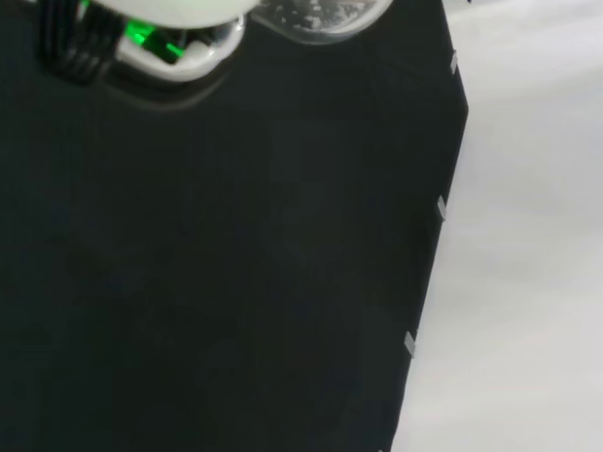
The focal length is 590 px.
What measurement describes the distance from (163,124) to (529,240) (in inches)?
25.34

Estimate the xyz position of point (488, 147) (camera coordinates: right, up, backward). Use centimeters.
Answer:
(32.2, 13.6, -102.7)

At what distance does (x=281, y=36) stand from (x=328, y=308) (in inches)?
11.05

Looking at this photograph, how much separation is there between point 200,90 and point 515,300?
57.7 cm

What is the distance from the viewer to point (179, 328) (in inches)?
16.95

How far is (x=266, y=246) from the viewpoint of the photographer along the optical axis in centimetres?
53.0

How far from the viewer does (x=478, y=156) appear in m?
1.027

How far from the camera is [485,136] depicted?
3.429 feet

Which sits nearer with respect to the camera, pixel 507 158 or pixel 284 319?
pixel 284 319

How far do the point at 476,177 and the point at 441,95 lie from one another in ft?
0.487

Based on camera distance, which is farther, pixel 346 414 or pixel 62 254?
pixel 346 414

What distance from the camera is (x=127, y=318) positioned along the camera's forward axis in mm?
388

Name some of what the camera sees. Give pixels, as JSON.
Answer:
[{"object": "clear weighing funnel", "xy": [320, 10]}]

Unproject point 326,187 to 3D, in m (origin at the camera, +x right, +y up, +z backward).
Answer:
(0.026, 0.042, -0.631)

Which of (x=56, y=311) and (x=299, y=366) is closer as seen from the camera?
(x=56, y=311)

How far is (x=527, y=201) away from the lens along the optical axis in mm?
927

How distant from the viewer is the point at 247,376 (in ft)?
1.653

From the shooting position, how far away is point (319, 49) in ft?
2.037
